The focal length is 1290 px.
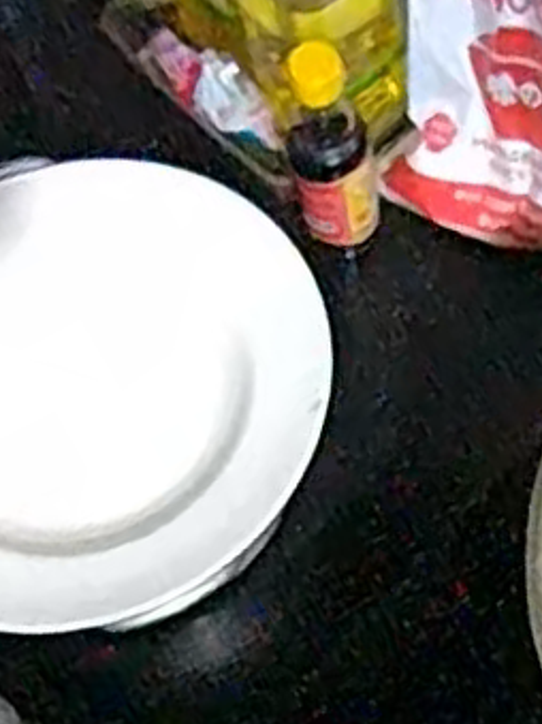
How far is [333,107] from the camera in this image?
614 mm

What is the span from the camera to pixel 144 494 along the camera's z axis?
54.1 cm

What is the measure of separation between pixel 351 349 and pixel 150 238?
0.155 m

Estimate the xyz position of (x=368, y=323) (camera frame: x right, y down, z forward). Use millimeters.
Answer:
(53, -21, 696)

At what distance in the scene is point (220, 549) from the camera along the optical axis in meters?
0.510

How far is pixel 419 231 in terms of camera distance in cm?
68.8

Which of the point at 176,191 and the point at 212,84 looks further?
the point at 212,84

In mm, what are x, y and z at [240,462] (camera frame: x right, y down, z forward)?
(-12, 41, 531)

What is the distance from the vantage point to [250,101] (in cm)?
69.0

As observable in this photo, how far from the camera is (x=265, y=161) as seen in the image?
69.7 cm

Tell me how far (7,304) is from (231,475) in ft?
0.451

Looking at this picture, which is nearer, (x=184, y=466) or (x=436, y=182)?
(x=184, y=466)

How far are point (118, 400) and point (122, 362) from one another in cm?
1.8

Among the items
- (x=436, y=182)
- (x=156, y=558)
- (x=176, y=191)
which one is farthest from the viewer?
(x=436, y=182)

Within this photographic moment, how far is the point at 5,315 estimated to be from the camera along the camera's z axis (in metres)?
0.587

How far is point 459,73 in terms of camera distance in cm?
65.4

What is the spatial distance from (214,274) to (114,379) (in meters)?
0.064

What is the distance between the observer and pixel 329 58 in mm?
576

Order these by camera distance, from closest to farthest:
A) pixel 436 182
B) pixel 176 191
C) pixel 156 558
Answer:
pixel 156 558 < pixel 176 191 < pixel 436 182

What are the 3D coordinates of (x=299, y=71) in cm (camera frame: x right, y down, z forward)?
(1.3, -12.8, 57.4)

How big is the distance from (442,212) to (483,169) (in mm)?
30

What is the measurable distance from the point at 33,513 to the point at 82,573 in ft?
0.121

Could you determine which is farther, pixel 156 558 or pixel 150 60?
pixel 150 60
